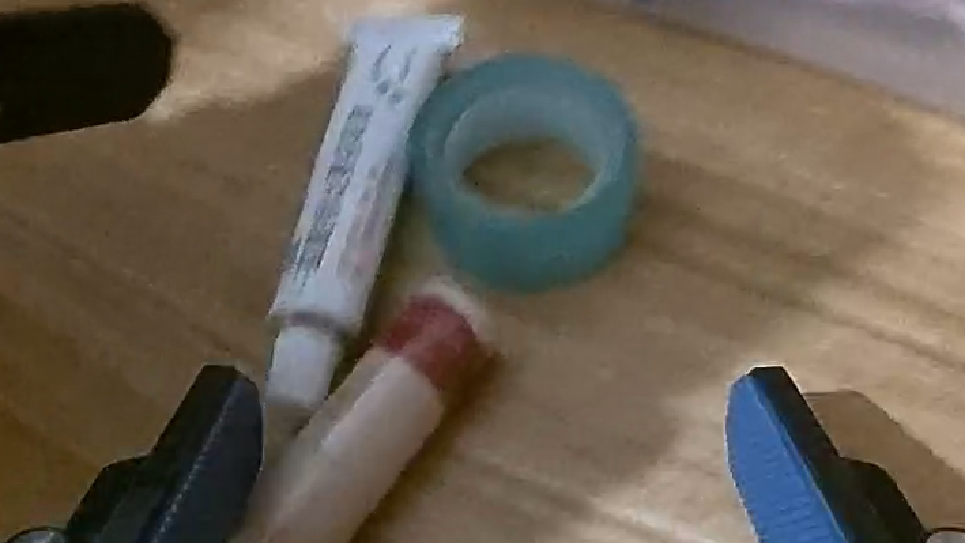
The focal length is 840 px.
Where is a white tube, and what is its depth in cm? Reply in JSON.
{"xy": [357, 168], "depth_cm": 14.3}
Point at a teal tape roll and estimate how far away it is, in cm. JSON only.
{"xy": [526, 168], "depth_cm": 15.6}
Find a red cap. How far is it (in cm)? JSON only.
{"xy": [436, 339], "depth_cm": 12.2}
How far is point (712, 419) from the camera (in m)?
0.12
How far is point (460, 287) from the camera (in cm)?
14.1
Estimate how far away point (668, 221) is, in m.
0.15
